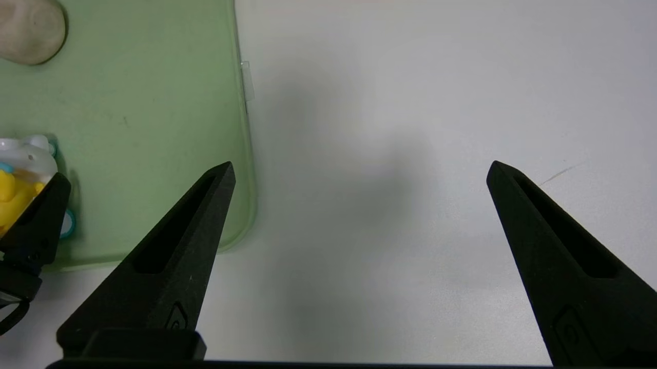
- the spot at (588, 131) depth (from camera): 0.208 m.
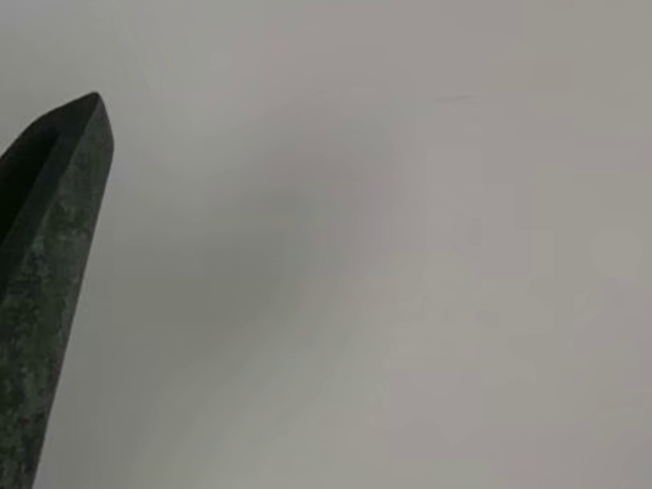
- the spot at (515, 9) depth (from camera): 0.322 m.
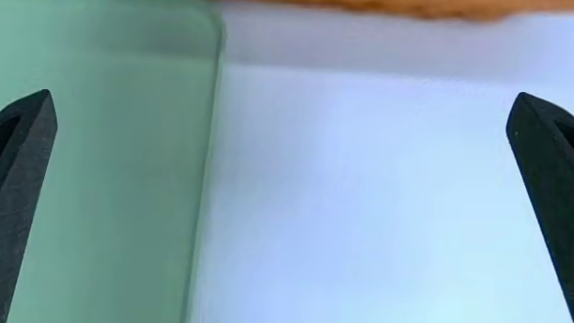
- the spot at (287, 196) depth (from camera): 0.371 m.
